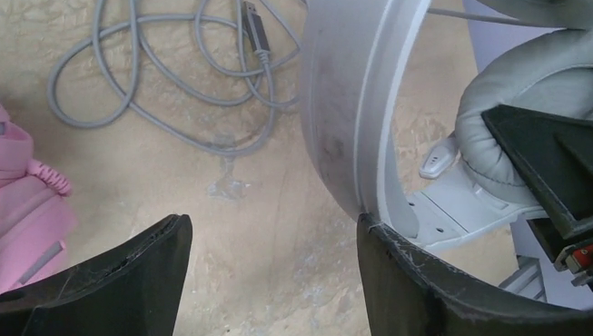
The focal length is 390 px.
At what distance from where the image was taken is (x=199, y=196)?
314mm

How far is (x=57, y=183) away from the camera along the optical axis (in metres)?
0.21

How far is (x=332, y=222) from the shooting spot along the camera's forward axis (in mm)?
379

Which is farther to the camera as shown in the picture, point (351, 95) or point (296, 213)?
point (296, 213)

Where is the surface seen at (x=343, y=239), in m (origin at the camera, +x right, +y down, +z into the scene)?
(0.046, 0.070, 0.386)

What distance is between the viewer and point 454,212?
210 millimetres

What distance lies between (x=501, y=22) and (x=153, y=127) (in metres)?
0.41

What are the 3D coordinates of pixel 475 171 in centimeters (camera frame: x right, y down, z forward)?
(9.9, 0.2, 21.7)

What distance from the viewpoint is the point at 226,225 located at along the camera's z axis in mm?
326

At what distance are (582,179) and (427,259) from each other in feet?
0.44

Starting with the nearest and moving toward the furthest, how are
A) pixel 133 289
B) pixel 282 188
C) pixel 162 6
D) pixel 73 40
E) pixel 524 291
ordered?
pixel 133 289
pixel 73 40
pixel 162 6
pixel 282 188
pixel 524 291

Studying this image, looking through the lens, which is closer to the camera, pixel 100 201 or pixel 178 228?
pixel 178 228

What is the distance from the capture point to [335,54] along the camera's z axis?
4.78 inches

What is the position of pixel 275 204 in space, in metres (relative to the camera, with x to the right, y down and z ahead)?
(-0.019, 0.032, 0.348)

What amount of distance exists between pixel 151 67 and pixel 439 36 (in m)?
0.33

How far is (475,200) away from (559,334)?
0.607ft

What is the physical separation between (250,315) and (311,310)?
0.06 metres

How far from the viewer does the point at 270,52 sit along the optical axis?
13.44 inches

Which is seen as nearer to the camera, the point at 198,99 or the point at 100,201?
the point at 100,201

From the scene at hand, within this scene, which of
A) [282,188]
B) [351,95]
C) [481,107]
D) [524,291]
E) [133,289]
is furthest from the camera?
[524,291]

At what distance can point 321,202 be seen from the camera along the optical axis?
0.37 m

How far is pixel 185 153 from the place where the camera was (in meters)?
0.31

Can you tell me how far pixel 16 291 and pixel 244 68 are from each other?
278 mm
